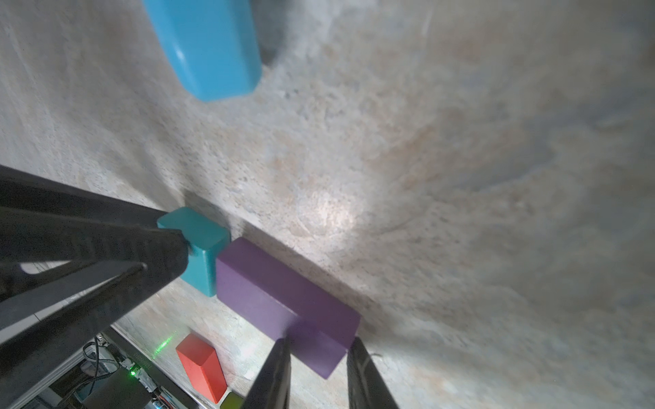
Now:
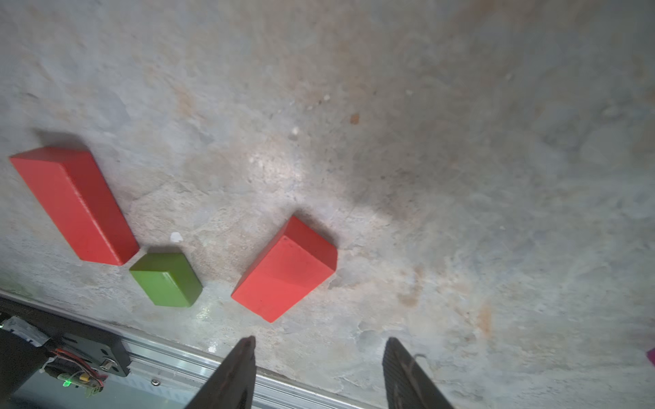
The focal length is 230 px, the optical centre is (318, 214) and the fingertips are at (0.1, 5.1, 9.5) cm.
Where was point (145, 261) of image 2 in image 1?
[229, 404]
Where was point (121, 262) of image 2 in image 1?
[215, 401]
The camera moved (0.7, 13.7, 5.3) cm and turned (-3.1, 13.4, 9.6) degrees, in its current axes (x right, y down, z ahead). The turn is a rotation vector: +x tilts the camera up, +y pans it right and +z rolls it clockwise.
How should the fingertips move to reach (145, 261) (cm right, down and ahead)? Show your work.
In image 1: (229, 404)
Lens distortion: small, but non-square pixels can throw off triangulation
Depth ~ 14.0 cm
Right of the camera ~ -10.5 cm
Down from the camera ~ 2.7 cm
Offset = (right, down, depth) - fingertips = (-10.5, 2.7, 14.0) - (0.1, 5.1, 9.5) = (-10.6, -2.4, 4.5) cm
Between the fingers? no
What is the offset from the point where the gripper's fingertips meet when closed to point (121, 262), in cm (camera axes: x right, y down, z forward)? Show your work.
In image 1: (215, 401)
Lens distortion: small
With the camera's turn undone = (215, 401) rotated by (3.1, -13.4, -9.6) degrees = (186, 423)
Shift in y = 423 - 262 = 161 px
Pixels from centre = 423 - 214 = 209 px
Depth = (focal length * move down - pixels from centre * move ahead) / shift = (230 * 13.7 - 209 * 5.3) / 161 = (3151 - 1107.7) / 161 = 2043.3 / 161 = 12.7 cm
Right of the camera ~ -10.9 cm
Down from the camera ~ 2.5 cm
Offset = (right, down, depth) - fingertips = (-10.9, 2.5, 12.7) - (0.1, 5.1, 9.5) = (-11.0, -2.6, 3.2) cm
Between the fingers? no
